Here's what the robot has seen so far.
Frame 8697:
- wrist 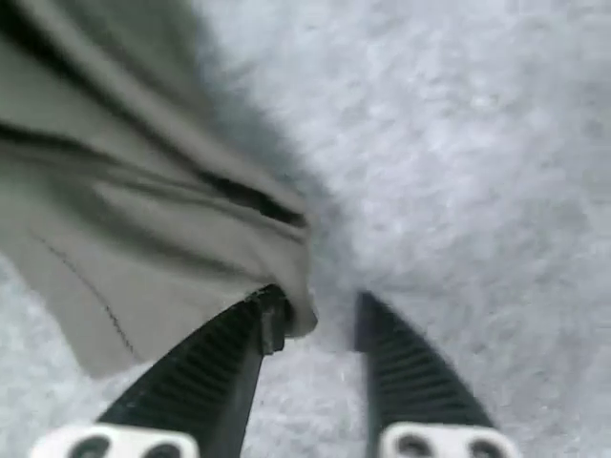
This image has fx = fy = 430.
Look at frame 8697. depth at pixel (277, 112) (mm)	115
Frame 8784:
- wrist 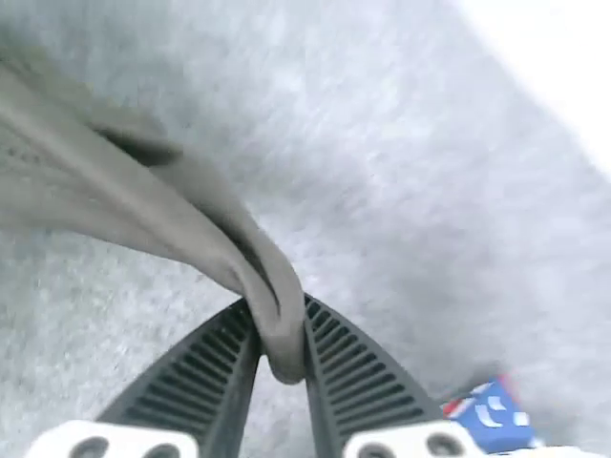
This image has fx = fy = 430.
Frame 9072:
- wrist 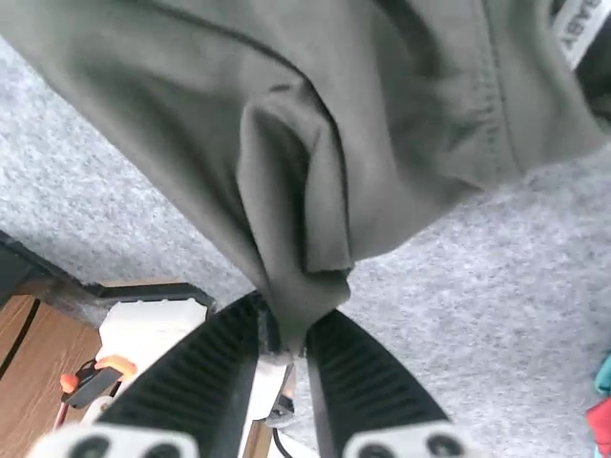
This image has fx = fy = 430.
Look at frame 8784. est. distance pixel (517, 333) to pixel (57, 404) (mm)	356
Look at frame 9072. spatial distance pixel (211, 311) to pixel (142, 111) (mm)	116
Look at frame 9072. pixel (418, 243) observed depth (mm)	165
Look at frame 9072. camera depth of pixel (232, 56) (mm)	120
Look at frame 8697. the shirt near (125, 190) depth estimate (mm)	118
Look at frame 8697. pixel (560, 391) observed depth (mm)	159
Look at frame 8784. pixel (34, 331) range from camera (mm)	274
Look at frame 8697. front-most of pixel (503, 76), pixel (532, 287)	pixel (503, 76)
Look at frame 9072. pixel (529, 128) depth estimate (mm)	117
